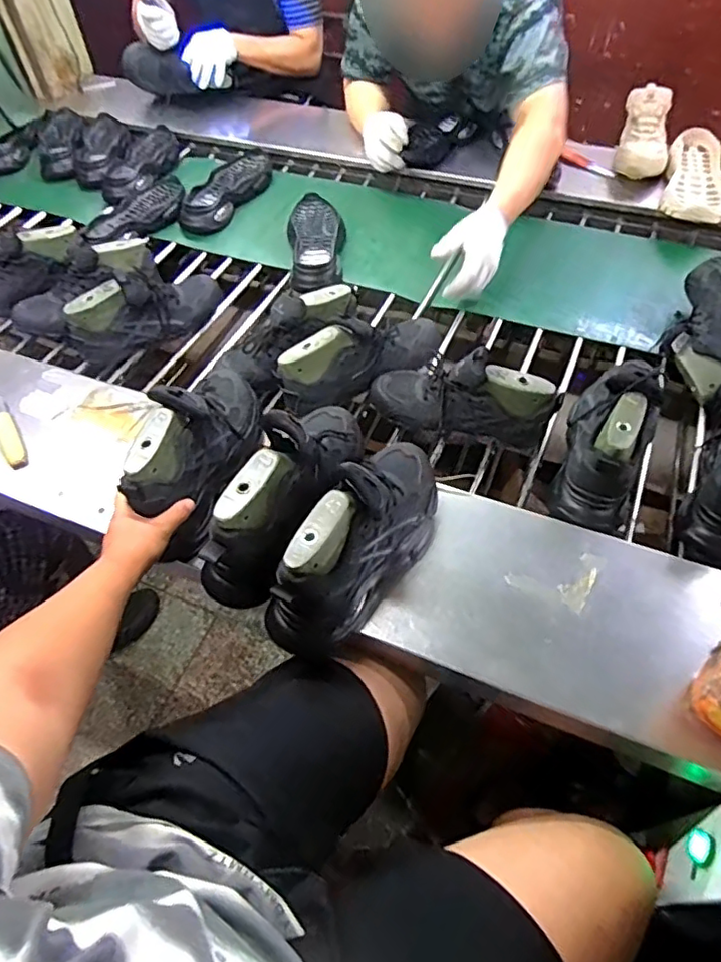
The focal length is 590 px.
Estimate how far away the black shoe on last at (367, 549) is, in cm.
67.4
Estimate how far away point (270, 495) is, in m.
0.646
